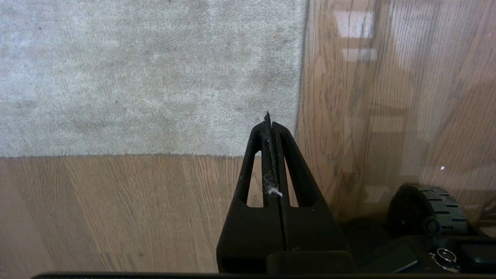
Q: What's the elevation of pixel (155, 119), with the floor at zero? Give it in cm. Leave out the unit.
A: 1.6
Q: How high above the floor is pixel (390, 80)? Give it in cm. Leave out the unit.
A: 0.0
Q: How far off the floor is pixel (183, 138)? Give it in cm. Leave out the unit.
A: 2.0
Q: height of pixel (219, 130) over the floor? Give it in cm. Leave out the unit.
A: 2.5
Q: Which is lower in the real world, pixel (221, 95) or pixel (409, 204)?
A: pixel (221, 95)
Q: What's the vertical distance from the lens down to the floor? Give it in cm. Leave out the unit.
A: 46.0
